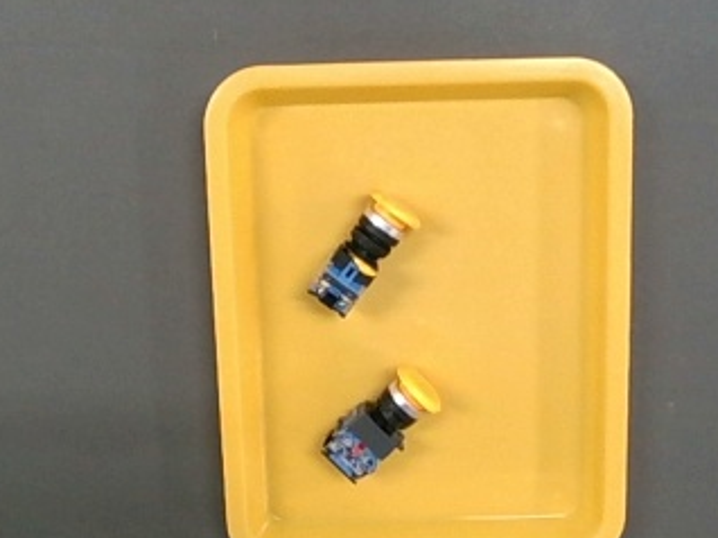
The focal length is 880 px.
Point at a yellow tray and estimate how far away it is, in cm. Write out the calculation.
Location: (504, 299)
Opposite edges: (216, 319), (629, 311)
Size in the image = sqrt((629 - 216)^2 + (319 - 311)^2) = 413 px
True size ≈ 26.8 cm
Distance = focal length * true size / size in the image = 880 * 26.8 / 413 = 57.1 cm
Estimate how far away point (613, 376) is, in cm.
57.3
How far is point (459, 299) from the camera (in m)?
0.587
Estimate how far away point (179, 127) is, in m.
0.579
